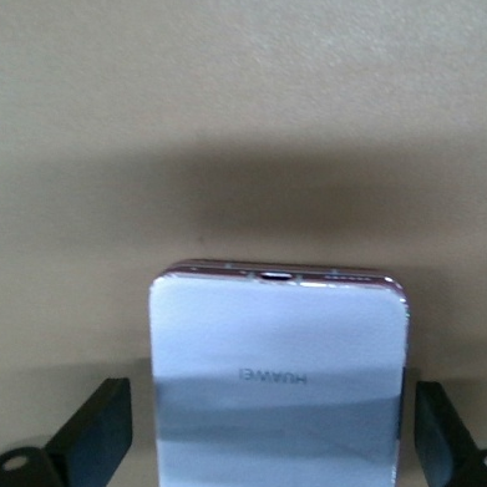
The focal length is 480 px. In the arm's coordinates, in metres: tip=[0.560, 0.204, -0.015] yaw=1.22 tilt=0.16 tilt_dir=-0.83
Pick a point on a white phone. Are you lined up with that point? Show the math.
White phone: at (279, 359)
Where the gripper would land: (273, 392)
Gap right in the image ≈ 0.006 m
Gap up in the image ≈ 0.025 m
Image right, in the arm's axes = (cos(yaw), sin(yaw)) = (cos(1.22), sin(1.22)) = (0.344, 0.939)
Image up, in the arm's axes = (-sin(yaw), cos(yaw)) = (-0.939, 0.344)
Move = gap right * image right + gap up * image up = 0.006 * (0.344, 0.939) + 0.025 * (-0.939, 0.344) = (-0.021, 0.014) m
Goal = tip + move = (0.560, 0.204) + (-0.021, 0.014) = (0.539, 0.218) m
Length of the move = sqrt((-0.021)^2 + 0.014^2) = 0.025 m
Lined up (within 0.02 m)? 0.025 >= 0.02, so no
